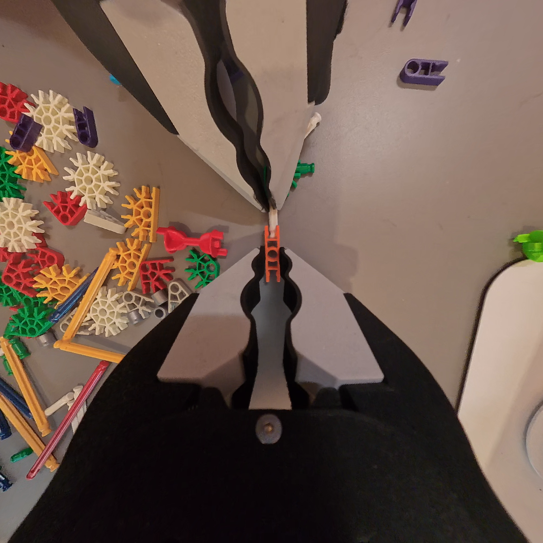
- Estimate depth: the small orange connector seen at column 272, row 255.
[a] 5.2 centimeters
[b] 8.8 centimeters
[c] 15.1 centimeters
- c
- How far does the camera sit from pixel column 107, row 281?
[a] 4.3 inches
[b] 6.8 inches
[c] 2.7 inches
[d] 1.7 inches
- b
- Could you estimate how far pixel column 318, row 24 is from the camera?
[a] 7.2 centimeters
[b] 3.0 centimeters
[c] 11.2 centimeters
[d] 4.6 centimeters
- a
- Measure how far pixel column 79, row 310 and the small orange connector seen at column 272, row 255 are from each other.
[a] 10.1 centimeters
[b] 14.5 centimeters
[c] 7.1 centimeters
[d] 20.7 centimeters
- b
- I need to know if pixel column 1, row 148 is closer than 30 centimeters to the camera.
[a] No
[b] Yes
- b
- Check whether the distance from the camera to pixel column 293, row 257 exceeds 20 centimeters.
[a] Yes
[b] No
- b
